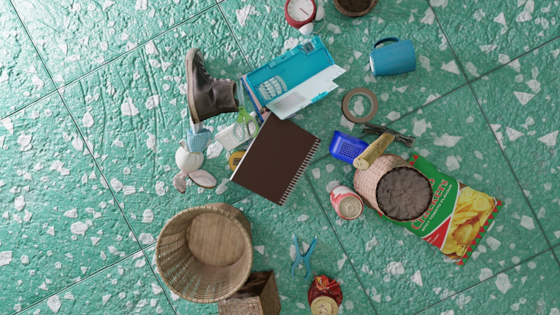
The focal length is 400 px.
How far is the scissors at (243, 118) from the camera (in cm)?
101.8
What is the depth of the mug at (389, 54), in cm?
104.4
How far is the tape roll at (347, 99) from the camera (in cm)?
106.9
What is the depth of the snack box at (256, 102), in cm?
106.2
